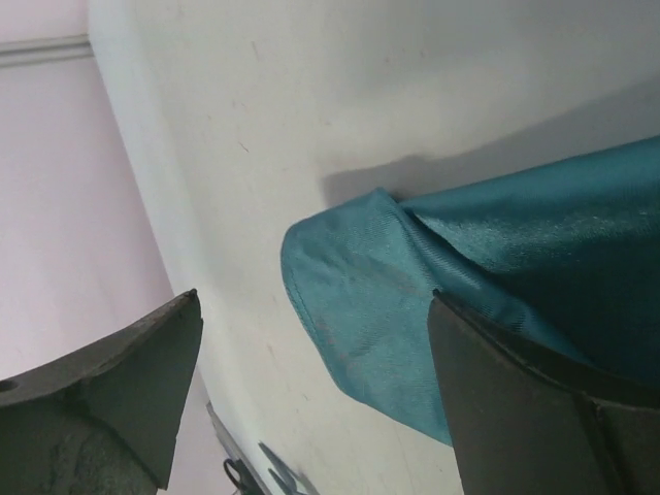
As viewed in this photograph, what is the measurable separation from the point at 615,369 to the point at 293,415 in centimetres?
30.9

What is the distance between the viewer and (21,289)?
75.6 cm

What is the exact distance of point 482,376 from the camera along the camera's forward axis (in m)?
0.102

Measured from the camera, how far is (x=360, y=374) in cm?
18.2

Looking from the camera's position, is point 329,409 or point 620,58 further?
point 329,409

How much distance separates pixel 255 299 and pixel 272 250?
0.086m

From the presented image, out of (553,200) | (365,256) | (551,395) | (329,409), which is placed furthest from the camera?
(329,409)

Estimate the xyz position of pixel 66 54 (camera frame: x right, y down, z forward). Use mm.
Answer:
(-458, -336, 754)

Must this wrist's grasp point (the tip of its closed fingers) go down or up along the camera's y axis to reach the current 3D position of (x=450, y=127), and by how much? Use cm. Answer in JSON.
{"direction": "up", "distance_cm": 5.2}

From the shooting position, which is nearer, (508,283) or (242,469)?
(508,283)

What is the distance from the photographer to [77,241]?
795 millimetres

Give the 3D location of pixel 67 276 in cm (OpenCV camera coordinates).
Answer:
(-47.7, 5.4, 79.1)

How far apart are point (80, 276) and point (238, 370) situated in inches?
18.37

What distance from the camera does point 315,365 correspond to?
0.941 feet

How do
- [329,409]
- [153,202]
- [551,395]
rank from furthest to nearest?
[153,202], [329,409], [551,395]

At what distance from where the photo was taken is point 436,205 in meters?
0.129

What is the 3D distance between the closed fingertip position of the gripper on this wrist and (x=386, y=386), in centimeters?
5.1

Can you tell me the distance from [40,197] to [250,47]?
71.6 centimetres

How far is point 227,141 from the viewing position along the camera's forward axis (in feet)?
0.963

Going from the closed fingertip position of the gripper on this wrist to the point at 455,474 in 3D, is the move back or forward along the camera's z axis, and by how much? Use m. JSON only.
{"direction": "forward", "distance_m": 0.036}

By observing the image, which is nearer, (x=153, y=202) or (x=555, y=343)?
(x=555, y=343)

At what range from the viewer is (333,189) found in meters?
0.196

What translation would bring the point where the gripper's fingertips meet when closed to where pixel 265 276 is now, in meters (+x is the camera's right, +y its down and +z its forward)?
(-0.041, 0.004, 0.166)

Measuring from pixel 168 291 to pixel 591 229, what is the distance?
87.8 cm

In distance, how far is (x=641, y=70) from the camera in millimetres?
84

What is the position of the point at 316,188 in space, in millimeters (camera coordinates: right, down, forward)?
(-7, -28, 210)

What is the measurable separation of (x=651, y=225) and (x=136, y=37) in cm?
46.3
